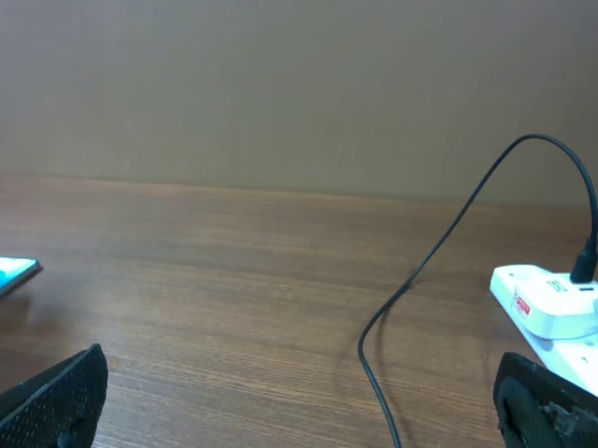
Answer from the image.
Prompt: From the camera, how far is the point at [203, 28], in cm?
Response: 56.4 cm

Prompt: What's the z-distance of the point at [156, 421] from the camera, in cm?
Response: 28.2 cm

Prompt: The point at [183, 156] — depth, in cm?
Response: 66.6 cm

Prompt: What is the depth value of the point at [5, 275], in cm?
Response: 43.9 cm

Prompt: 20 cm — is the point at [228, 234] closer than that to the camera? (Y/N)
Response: N

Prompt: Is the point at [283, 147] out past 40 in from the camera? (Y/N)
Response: N

